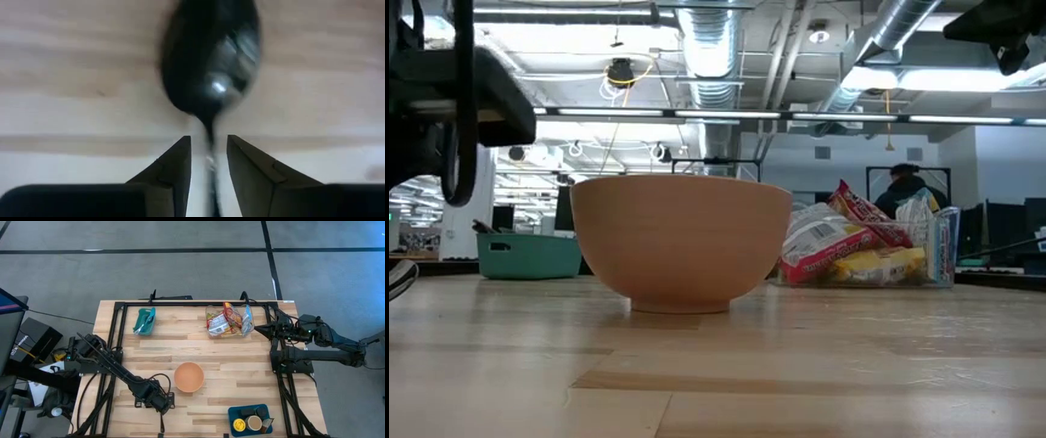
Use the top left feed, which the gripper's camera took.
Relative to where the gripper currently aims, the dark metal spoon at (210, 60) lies 3 millimeters to the left and 47 millimeters up.
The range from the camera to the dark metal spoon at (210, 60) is 87 millimeters.
